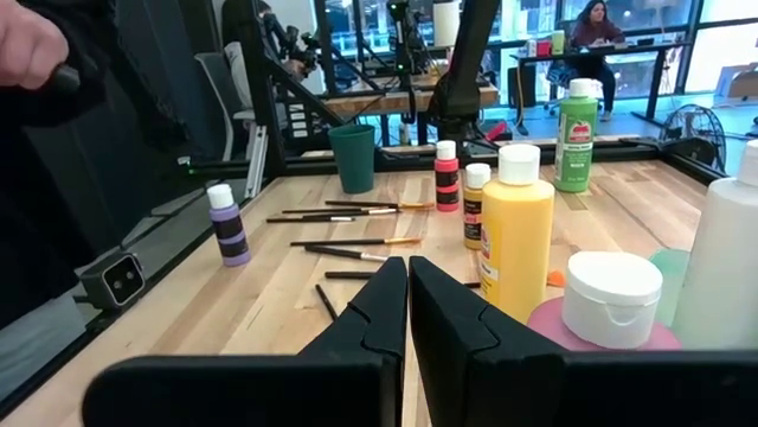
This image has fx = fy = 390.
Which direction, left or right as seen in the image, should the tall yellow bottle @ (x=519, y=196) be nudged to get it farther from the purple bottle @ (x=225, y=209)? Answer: right
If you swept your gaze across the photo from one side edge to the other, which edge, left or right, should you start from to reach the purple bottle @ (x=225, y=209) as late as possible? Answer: right
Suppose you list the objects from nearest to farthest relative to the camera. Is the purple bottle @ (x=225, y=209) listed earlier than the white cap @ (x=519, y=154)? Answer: no
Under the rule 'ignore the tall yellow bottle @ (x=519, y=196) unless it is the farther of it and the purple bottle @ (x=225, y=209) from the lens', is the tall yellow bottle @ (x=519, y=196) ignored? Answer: yes
